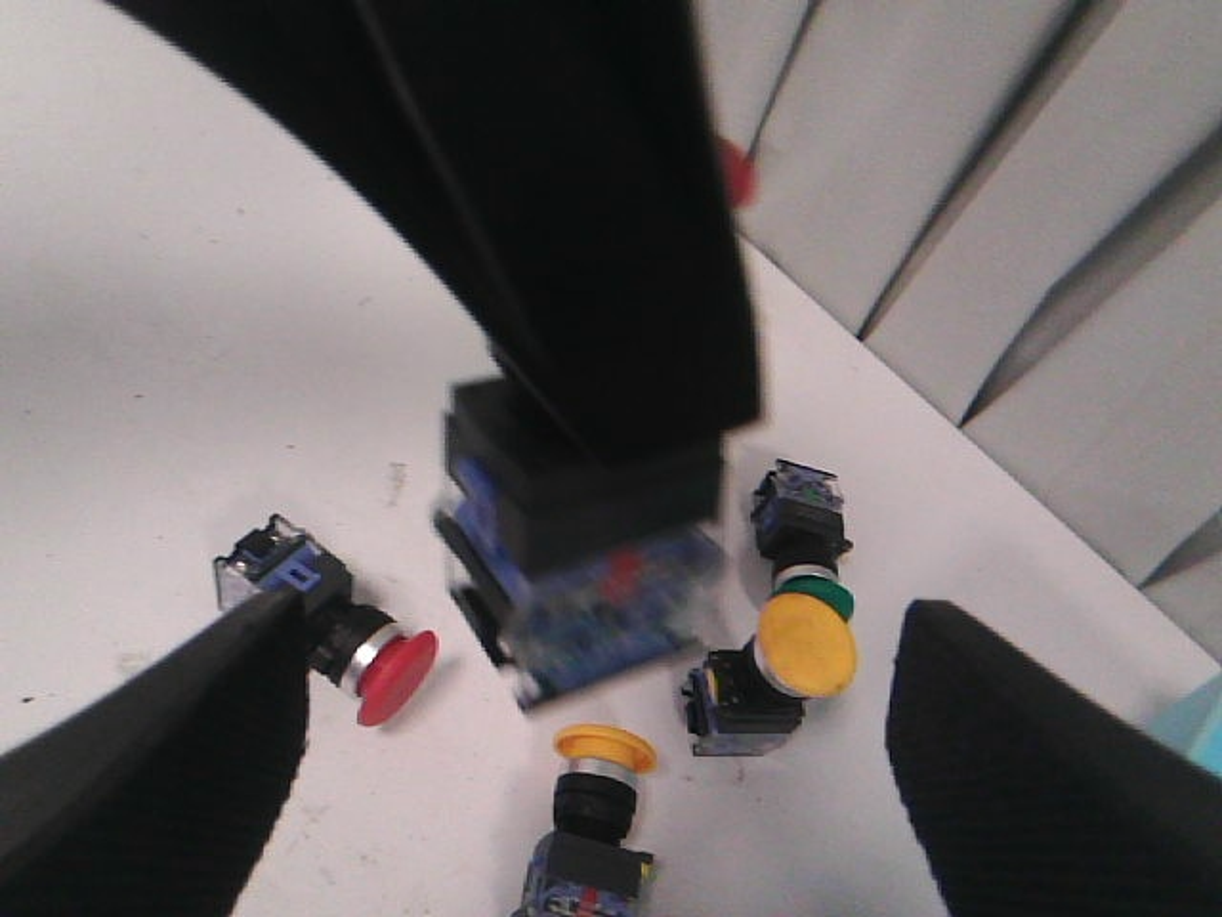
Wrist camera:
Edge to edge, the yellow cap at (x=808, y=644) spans 1.6 inches.
